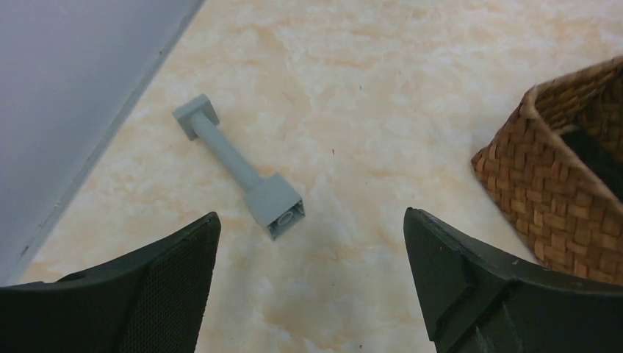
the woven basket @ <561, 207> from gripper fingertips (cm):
14.8
